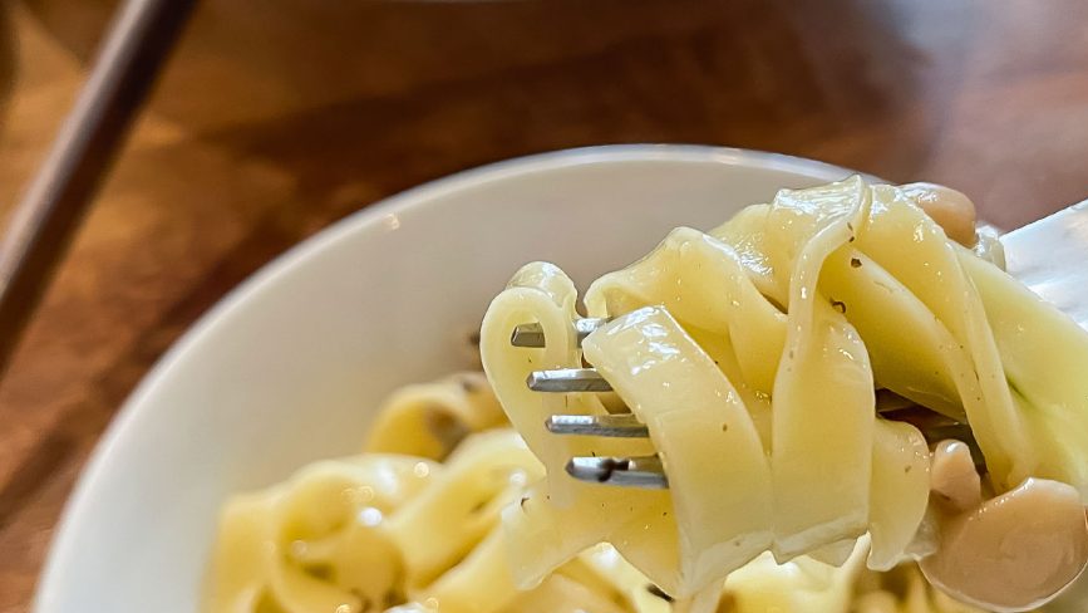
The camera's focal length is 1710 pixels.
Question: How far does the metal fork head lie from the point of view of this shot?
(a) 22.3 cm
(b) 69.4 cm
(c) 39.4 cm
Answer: a

